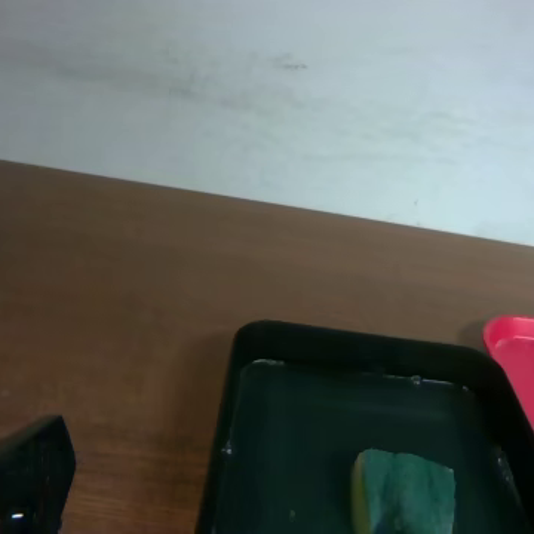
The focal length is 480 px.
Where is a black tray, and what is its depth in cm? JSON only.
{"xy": [335, 393], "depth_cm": 34.2}
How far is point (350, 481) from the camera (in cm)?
28.2
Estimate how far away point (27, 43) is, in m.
0.544
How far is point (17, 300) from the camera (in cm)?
38.0
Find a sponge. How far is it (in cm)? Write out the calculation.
Pixel: (402, 484)
Edge pixels: (352, 491), (454, 491)
Span in the image = 454 - 352 = 102 px
True span: about 5.6 cm
Distance = focal length * true span / span in the image = 480 * 5.6 / 102 = 26.4 cm
